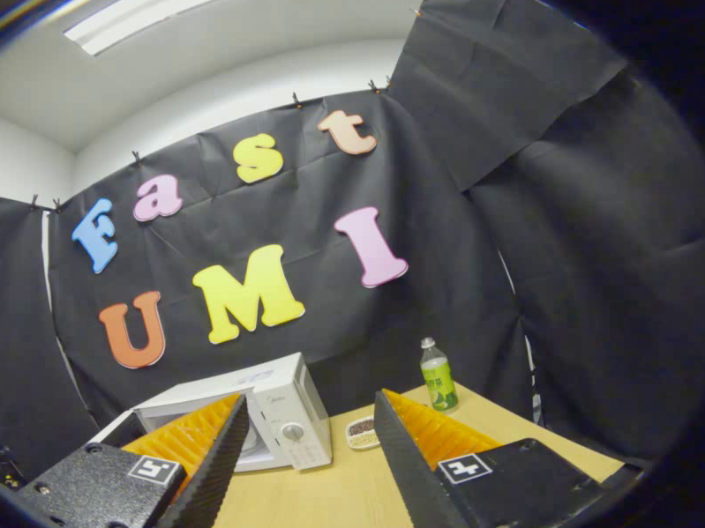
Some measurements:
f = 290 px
depth order the green bottle at 436,384 vs the microwave at 286,401 - farther	The green bottle.
pixel 521,249 observed depth	805 mm.
viewer distance to pixel 219,281	886 mm.
nearer of pixel 341,190 and pixel 528,174	Pixel 528,174.
pixel 333,496 depth estimate	348 mm.
pixel 251,309 or pixel 510,150 in front	Pixel 510,150.
